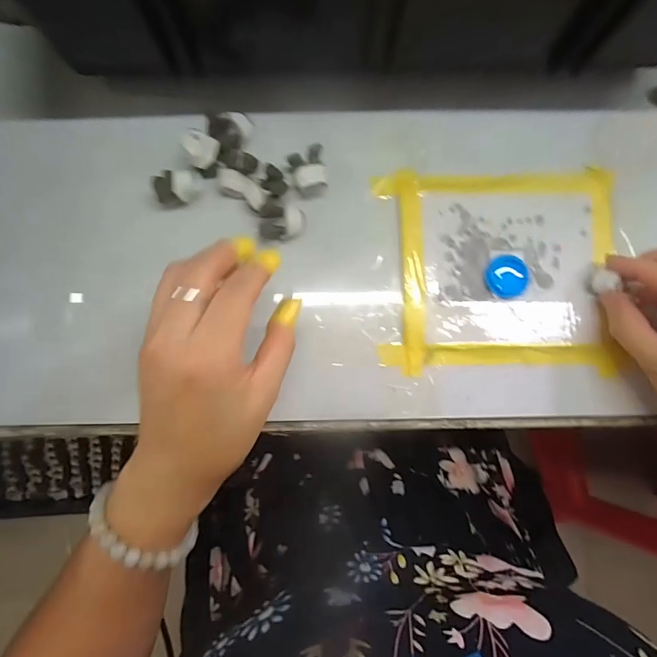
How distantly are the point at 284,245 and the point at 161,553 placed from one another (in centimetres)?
19.5

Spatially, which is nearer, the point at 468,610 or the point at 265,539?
the point at 468,610

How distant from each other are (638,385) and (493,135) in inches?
7.97

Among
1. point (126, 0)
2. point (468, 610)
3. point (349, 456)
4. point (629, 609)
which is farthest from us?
point (629, 609)

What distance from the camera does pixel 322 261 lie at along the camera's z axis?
28.9cm

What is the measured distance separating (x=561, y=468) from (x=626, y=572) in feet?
1.191

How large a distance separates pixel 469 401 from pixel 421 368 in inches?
1.62

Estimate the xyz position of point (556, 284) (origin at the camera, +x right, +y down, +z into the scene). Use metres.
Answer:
(0.158, -0.030, 0.285)

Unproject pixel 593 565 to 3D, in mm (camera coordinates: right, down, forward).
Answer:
(662, 592, 1026)

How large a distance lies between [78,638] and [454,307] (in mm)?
288

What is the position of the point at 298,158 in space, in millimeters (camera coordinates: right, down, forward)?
(-21, -118, 285)

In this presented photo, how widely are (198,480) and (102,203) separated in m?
0.242

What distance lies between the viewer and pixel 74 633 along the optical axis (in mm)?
211

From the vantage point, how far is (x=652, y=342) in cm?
25.4

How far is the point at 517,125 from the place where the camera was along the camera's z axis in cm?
30.1

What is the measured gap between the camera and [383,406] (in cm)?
28.1

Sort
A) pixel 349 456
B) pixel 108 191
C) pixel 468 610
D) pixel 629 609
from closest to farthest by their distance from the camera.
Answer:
pixel 468 610 < pixel 108 191 < pixel 349 456 < pixel 629 609

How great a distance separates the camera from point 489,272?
286 millimetres

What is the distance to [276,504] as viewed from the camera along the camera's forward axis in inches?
14.71

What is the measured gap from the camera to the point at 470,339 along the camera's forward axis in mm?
283

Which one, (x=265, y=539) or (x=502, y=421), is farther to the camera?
(x=265, y=539)

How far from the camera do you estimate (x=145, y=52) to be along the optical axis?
0.989 feet
